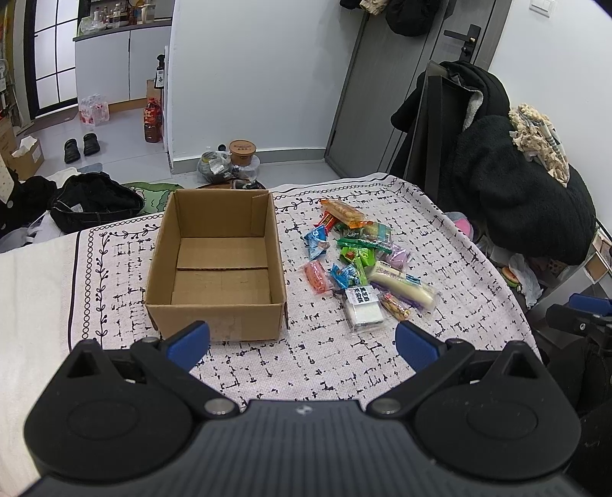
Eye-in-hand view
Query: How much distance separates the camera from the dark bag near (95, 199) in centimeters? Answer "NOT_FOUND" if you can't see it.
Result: I'd say 84.8 centimetres.
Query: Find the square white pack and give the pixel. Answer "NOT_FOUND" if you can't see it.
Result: (363, 310)
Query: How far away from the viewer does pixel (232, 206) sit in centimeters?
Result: Somewhere near 42.5 centimetres.
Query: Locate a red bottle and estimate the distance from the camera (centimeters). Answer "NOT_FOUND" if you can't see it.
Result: (153, 122), 141.4 centimetres
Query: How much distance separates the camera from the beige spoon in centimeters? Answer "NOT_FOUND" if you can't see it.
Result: NOT_FOUND
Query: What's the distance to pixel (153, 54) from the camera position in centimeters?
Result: I'd estimate 162.8 centimetres.
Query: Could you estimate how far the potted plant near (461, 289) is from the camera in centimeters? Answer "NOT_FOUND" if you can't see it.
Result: NOT_FOUND
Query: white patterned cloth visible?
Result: yes
